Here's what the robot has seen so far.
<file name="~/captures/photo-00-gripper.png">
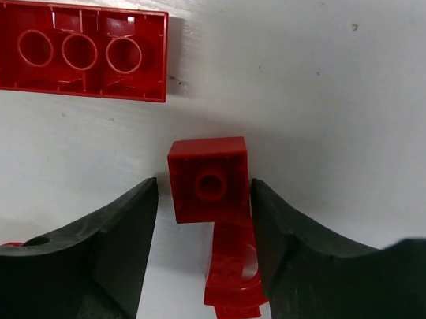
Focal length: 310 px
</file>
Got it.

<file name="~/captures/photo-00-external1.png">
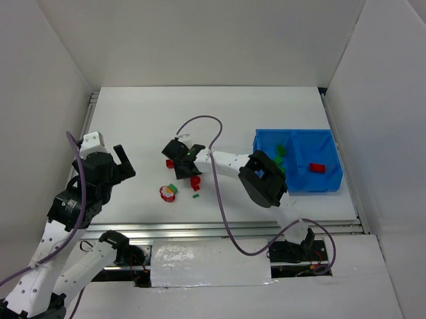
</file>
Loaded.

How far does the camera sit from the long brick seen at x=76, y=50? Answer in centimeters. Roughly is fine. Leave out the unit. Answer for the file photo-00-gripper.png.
11

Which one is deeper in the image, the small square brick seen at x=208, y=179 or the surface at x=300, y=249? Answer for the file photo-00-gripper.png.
small square brick seen at x=208, y=179

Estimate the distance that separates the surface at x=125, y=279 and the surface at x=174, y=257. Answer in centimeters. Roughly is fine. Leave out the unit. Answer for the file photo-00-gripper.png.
7

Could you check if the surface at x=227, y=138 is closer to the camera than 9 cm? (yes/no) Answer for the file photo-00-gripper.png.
no

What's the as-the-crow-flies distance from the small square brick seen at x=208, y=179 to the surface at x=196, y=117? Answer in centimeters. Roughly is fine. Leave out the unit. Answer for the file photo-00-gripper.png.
3

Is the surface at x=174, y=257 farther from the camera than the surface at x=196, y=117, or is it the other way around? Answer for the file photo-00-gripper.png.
surface at x=174, y=257

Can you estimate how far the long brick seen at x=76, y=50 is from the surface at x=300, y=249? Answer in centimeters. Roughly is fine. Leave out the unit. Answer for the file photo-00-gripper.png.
10

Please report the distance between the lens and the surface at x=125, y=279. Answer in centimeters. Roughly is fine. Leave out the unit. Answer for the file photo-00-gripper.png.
10

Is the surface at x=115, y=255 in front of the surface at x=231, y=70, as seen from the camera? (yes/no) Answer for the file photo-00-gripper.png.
yes

